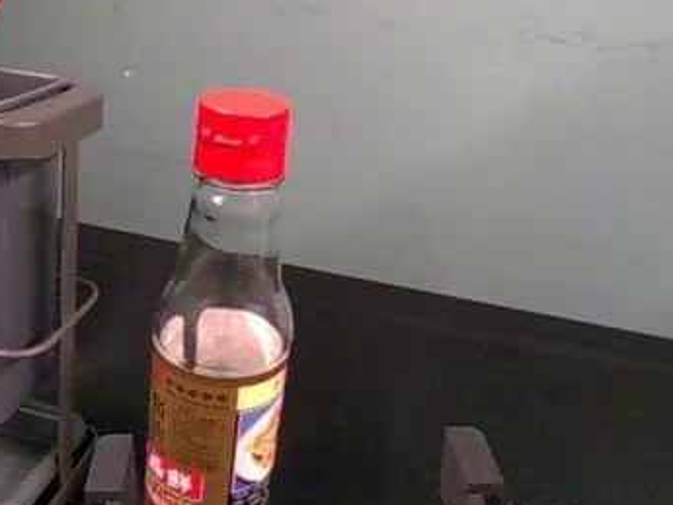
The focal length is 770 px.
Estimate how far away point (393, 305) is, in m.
0.49
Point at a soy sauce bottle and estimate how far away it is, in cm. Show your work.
Pixel: (235, 234)
Edge pixels: (153, 322), (292, 339)
Apparent span = √((292 - 153)² + (339 - 322)²) = 140 px
Actual span ≈ 4.7 cm
Depth = focal length × actual span / apparent span = 770 × 4.7 / 140 = 25.9 cm
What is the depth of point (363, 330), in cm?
45.9
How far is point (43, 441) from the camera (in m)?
0.31
